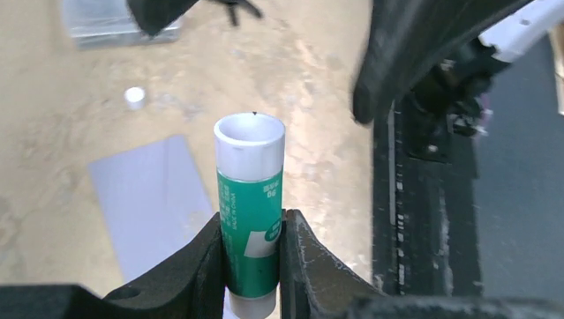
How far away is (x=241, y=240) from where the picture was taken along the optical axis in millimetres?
114

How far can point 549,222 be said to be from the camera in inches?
21.49

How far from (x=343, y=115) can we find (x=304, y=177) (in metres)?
0.115

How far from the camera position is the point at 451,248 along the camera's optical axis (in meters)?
0.487

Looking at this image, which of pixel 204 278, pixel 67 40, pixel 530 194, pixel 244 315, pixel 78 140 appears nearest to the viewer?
pixel 204 278

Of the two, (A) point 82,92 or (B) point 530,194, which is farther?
(B) point 530,194

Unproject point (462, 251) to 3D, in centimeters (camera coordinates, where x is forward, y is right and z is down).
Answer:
(48.9, 23.4, 11.9)

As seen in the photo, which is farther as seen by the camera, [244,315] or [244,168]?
[244,315]

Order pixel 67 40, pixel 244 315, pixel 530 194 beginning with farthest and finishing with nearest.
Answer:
pixel 530 194 > pixel 67 40 > pixel 244 315

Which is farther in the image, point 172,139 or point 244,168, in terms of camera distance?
point 172,139

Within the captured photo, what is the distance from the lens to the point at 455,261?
48.2 centimetres

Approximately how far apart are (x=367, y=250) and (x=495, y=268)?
7.04 inches

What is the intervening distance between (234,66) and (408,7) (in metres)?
0.462

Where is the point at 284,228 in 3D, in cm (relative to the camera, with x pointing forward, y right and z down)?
(12.3, 0.1, 2.2)

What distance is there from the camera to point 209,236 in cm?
11.5

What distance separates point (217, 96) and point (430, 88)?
0.968 feet

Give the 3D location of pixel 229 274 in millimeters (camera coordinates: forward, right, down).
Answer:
(124, -17, 38)

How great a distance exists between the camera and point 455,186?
1.724 feet

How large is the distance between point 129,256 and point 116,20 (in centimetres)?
27.8

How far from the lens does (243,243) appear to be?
0.114 m

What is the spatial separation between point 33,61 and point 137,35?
0.407ft

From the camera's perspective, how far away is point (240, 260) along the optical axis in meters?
0.118

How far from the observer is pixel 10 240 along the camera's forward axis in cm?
37.3
